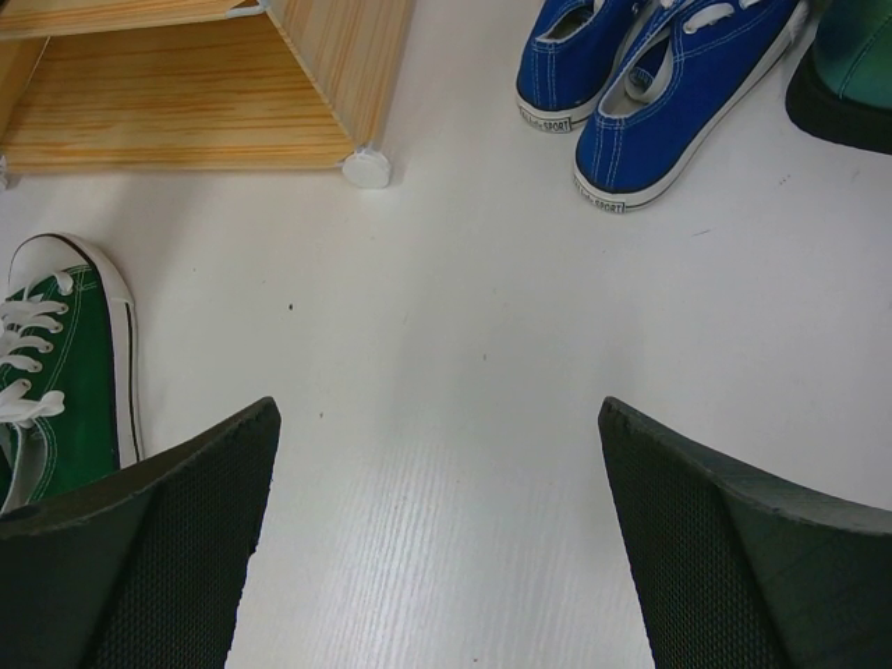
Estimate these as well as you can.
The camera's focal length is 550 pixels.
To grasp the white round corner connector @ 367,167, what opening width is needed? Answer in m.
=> Approx. 0.037 m
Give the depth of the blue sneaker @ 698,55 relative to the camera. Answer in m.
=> Approx. 0.336 m
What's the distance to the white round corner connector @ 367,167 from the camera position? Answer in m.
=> Approx. 0.407 m
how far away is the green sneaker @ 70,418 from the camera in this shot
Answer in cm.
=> Approx. 36.6 cm
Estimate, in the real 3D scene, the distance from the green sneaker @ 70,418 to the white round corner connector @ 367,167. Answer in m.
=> Approx. 0.271 m
